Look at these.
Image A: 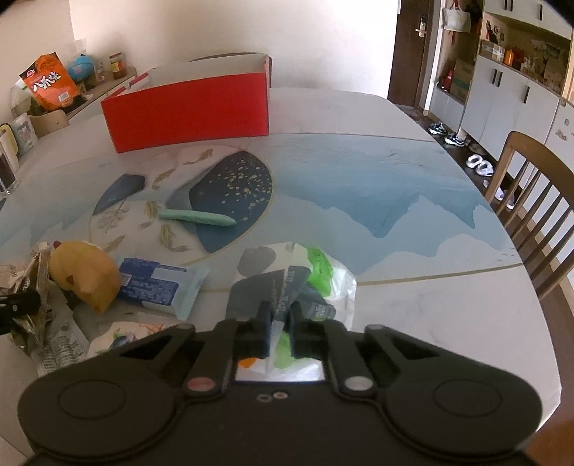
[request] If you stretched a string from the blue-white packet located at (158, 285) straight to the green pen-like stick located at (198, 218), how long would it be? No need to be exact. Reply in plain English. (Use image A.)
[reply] My estimate is 9 cm.
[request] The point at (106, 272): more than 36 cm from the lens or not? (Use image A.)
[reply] nope
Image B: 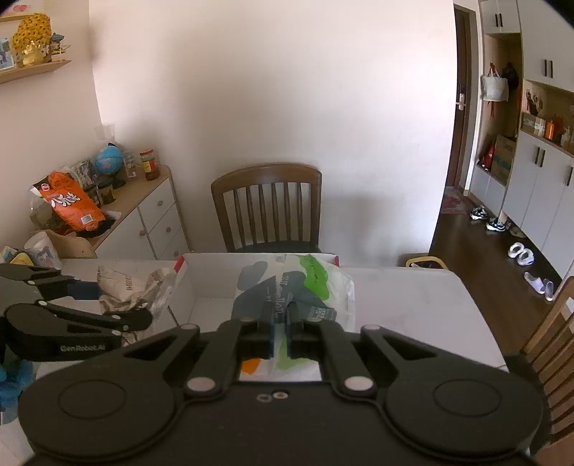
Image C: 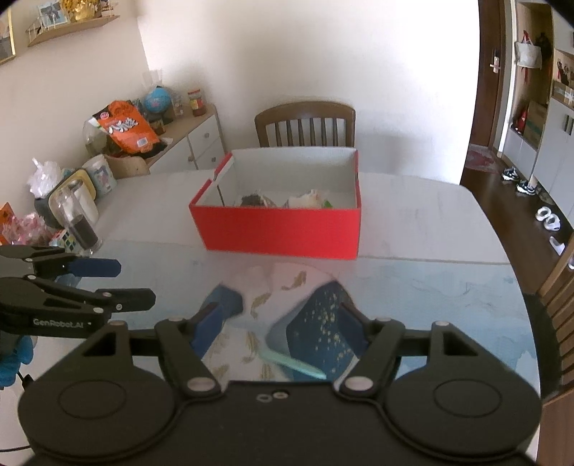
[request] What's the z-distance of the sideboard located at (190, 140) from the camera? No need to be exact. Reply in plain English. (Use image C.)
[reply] 104 cm from the camera.
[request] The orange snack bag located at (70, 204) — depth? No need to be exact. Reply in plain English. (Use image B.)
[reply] Somewhere near 60 cm.
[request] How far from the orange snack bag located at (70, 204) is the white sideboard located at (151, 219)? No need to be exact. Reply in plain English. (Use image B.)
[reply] Roughly 40 cm in a straight line.
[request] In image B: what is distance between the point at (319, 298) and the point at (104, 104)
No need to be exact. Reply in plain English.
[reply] My estimate is 137 cm.
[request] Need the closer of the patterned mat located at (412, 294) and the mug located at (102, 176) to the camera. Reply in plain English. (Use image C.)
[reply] the patterned mat
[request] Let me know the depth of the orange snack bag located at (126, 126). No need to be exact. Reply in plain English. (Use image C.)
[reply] 72 cm, roughly.
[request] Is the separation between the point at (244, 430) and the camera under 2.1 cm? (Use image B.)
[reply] nope
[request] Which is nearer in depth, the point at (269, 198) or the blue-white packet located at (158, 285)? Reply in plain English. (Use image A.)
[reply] That would be the blue-white packet located at (158, 285).
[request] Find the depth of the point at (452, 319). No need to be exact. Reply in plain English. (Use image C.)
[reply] Estimated at 33 cm.
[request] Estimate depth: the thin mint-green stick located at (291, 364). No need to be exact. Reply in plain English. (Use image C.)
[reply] Close to 32 cm.
